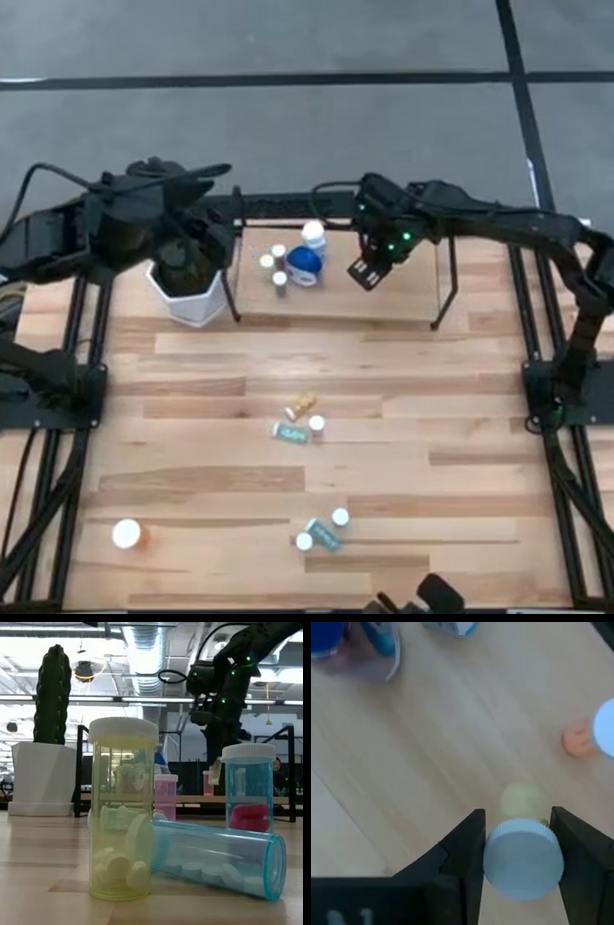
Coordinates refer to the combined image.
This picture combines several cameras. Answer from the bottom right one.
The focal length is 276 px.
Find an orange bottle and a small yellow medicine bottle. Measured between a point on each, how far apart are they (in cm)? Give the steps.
Orange bottle: pixel (579, 741), depth ≈ 16.6 cm
Small yellow medicine bottle: pixel (523, 799), depth ≈ 14.8 cm
Offset across the image ≈ 4.9 cm
Depth offset = 16.6 - 14.8 = 1.8 cm
Total distance = √(offset across the image² + depth offset²) = √(4.9² + 1.8²) = 5.2 cm
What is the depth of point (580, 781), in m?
0.175
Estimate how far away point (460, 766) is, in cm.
17.6
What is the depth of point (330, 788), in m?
0.178
